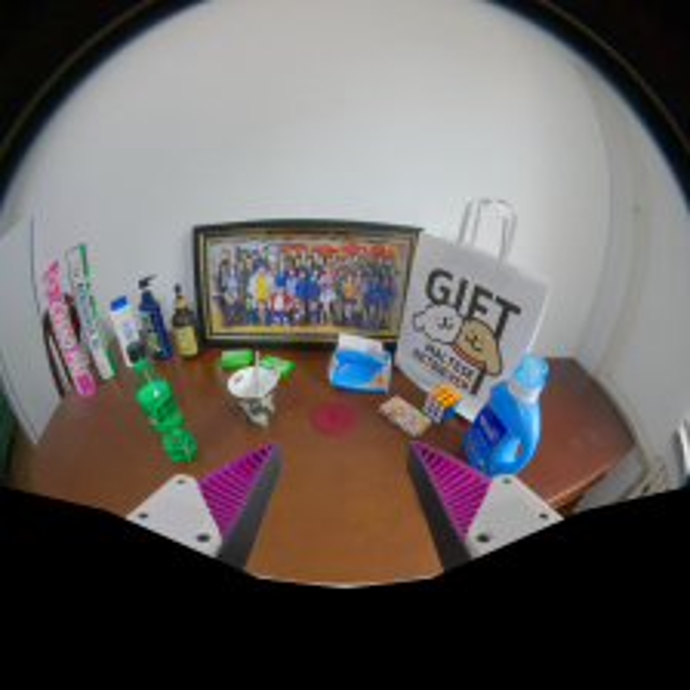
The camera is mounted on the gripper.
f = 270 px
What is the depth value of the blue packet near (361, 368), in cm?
Approximately 62 cm

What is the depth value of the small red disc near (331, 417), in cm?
Approximately 55 cm

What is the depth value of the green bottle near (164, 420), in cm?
Approximately 34 cm

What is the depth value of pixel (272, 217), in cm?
Approximately 66 cm

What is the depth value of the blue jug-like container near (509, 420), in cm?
Approximately 36 cm

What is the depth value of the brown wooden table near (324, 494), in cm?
Approximately 40 cm

